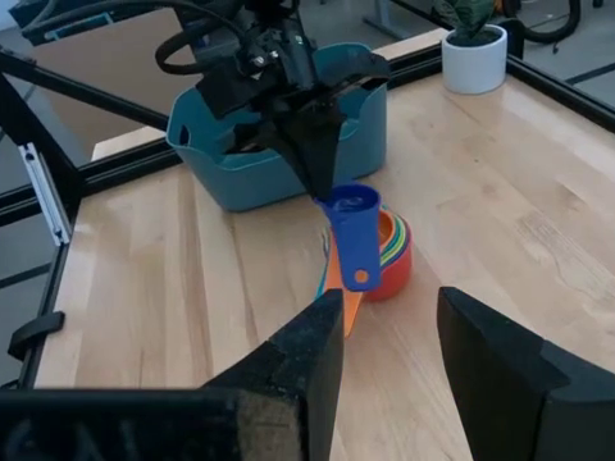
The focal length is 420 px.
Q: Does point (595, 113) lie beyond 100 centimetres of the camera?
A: No
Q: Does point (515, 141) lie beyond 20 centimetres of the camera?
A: Yes
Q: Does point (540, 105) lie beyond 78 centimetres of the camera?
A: No
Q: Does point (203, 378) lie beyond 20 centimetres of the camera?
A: Yes
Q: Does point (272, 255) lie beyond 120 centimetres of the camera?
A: No
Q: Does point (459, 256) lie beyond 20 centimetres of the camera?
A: Yes
